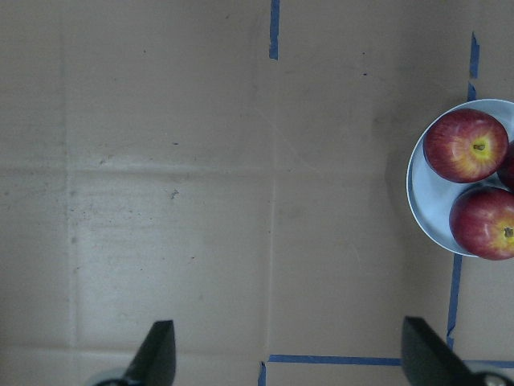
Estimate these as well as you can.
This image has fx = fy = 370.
Q: Give me the in-plane correction for aiming the gripper at the apple located at (467, 142). [centimeters] Reply in plain English.
A: Jog 19.9 centimeters right and 8.9 centimeters up.
Q: How much further along its pointing direction must the tool tip go to reach the level of the plate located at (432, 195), in centimeters? Reply in plain English.
A: Approximately 28.9 centimeters.
Q: Along the gripper's pointing direction, how far is the fingertip plane from the apple located at (467, 142), in centimeters? Reply in plain English.
A: That'd be 22.5 centimeters.
